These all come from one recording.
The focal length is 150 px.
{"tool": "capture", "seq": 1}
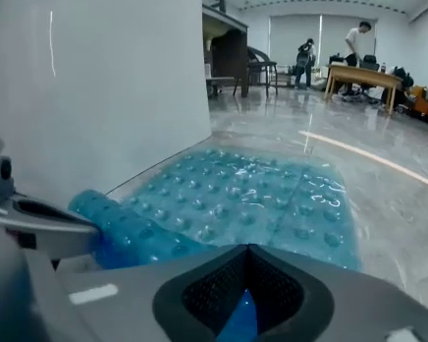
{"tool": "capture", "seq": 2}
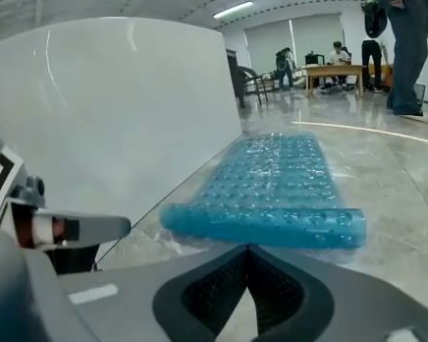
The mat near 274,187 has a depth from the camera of 373 millimetres.
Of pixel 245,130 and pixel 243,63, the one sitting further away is pixel 243,63.
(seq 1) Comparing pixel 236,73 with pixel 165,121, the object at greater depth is pixel 236,73.
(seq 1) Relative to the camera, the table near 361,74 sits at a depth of 967 millimetres.
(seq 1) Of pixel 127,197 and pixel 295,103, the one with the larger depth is pixel 295,103.
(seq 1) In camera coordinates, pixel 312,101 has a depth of 1245 millimetres.
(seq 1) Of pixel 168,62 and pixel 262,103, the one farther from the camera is pixel 262,103.
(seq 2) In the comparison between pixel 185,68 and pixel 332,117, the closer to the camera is pixel 185,68.
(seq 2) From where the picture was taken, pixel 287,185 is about 361 millimetres away.
